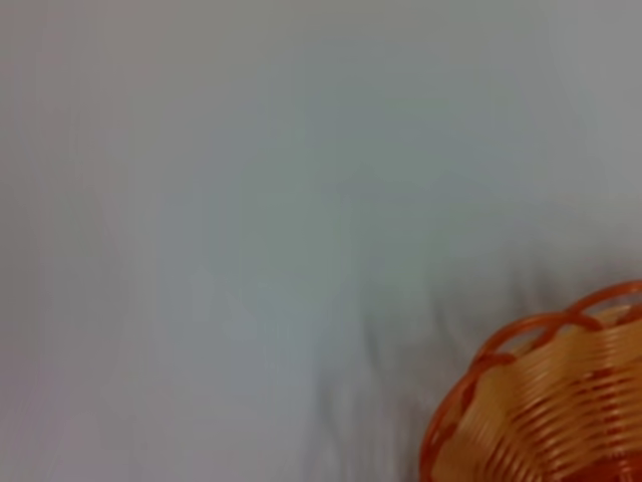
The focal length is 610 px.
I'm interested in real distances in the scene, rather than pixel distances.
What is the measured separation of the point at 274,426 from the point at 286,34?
141 mm

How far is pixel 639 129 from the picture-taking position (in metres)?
0.210

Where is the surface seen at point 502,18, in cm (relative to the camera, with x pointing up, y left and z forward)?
(8.0, -6.4, 21.7)

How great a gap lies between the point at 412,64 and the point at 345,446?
0.447 ft

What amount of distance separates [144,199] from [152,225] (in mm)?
10

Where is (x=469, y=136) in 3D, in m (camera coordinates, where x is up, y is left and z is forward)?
(0.039, -0.052, 0.216)

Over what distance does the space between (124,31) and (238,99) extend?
5.1 centimetres

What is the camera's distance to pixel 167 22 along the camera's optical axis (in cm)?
23.0

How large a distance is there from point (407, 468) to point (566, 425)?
0.054m

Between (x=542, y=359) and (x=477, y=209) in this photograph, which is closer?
(x=542, y=359)

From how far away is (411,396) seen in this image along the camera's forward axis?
0.698 ft

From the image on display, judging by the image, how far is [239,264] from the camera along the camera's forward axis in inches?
8.73

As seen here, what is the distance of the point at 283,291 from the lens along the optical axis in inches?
8.65

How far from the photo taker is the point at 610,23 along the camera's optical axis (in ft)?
0.699

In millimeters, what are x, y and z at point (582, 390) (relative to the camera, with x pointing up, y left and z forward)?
(-45, -83, 196)

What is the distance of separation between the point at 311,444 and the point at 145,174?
114 mm

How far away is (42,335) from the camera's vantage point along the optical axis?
228mm

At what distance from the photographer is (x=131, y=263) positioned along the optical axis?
0.741ft

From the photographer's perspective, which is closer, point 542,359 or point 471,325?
point 542,359

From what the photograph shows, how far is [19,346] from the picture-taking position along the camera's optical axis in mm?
228
